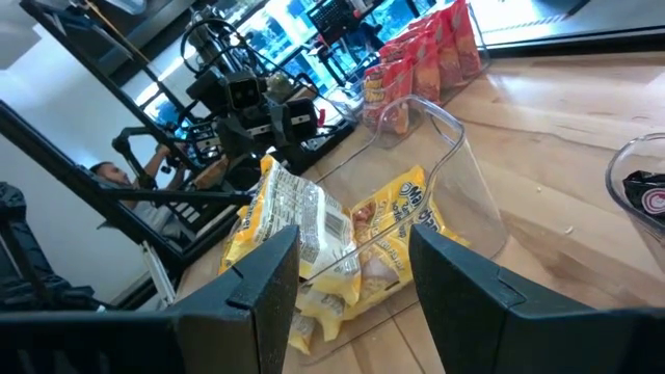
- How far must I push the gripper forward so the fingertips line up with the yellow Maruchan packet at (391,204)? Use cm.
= 23.9
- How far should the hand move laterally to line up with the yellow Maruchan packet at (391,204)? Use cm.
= right 5.7
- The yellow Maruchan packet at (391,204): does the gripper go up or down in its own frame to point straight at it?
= down
